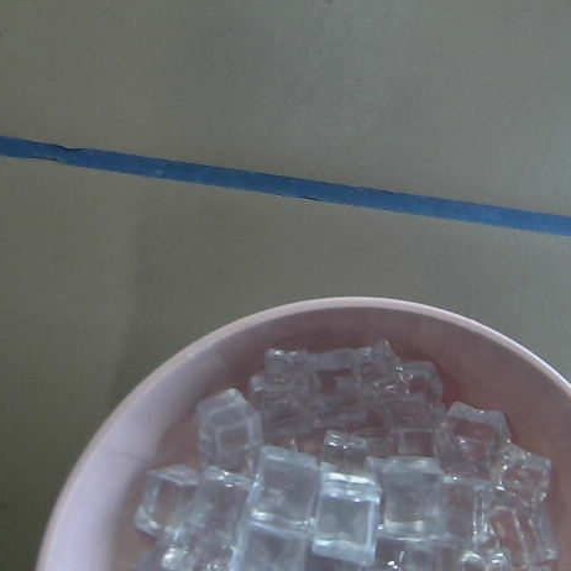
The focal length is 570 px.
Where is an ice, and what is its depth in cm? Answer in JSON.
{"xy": [346, 514], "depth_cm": 21.6}
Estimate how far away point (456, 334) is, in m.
0.196
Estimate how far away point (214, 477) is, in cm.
22.2
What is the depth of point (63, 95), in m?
0.291
